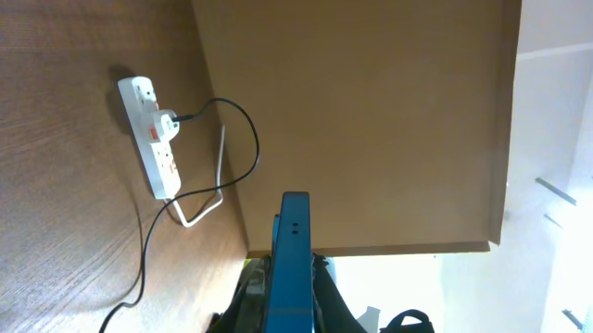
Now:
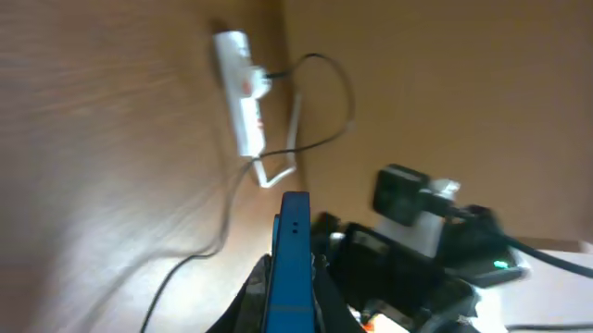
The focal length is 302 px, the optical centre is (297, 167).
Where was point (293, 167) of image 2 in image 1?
[220, 201]
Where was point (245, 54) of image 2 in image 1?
[152, 98]
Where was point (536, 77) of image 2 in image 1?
[433, 104]
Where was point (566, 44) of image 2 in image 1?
[451, 77]
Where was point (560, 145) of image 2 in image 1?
[458, 161]
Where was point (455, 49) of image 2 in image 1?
[364, 81]
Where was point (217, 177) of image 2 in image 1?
[126, 226]
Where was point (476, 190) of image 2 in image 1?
[397, 205]
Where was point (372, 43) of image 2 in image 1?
[290, 76]
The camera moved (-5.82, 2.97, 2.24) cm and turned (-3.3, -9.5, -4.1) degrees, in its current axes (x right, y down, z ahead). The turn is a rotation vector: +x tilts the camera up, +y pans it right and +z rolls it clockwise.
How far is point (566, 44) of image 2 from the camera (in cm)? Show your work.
Match in image 1: (451, 77)
Lens distortion: small
Without the rotation = (451, 77) rotated by (3.3, 9.5, 4.1) degrees = (532, 61)
Parallax in x = 532 - 566 = -34 px
Pixels from centre = 532 - 297 = 235 px
Depth = (focal length · move right - pixels from centre · move ahead) / parallax = (302 · (-5.82) - 235 · 2.24) / (-34) = (-1757.64 - 526.4) / (-34) = -2284.04 / (-34) = 67.2 cm
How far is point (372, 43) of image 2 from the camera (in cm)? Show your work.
Match in image 1: (290, 76)
Lens distortion: small
Without the rotation = (290, 76) rotated by (3.3, 9.5, 4.1) degrees = (348, 57)
Parallax in x = 348 - 372 = -24 px
Pixels from centre = 348 - 297 = 51 px
Depth = (focal length · move right - pixels from centre · move ahead) / parallax = (302 · (-5.82) - 51 · 2.24) / (-24) = (-1757.64 - 114.24) / (-24) = -1871.88 / (-24) = 78.0 cm
